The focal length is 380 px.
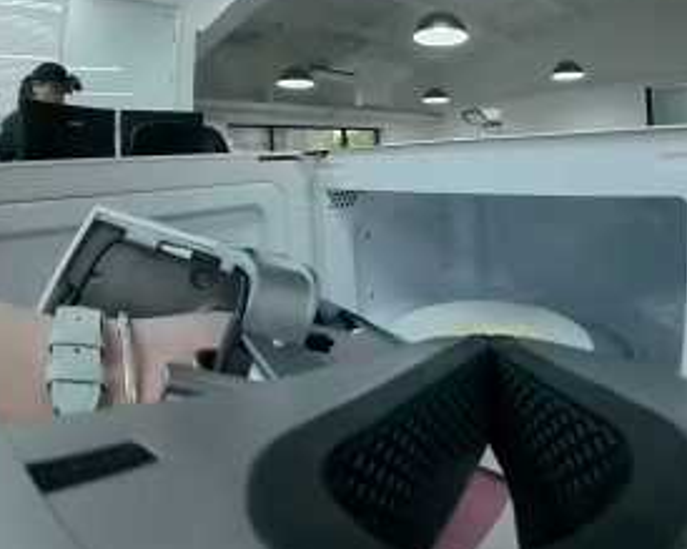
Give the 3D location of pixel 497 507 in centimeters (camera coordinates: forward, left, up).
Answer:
(25.5, -9.5, -17.5)

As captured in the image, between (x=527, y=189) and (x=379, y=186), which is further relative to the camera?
(x=379, y=186)

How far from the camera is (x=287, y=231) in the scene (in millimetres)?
332

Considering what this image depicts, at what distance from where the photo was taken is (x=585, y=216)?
0.381 meters

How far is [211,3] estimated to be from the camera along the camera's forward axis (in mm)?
2711

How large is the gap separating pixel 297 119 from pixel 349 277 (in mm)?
5734

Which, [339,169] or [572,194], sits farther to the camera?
[339,169]

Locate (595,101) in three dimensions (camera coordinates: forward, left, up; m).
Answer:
(4.028, -3.399, 2.314)

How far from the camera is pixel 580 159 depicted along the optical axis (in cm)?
15.4

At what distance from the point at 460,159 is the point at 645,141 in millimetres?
111

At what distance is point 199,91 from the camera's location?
5.095 m

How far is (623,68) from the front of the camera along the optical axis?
361.5cm

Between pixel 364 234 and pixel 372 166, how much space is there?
122mm

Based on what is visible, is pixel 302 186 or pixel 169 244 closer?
pixel 169 244

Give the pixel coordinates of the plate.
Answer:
[490, 324]

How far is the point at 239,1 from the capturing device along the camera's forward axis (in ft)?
7.450

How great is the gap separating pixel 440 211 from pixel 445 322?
0.195 meters

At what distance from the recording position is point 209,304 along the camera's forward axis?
189 mm
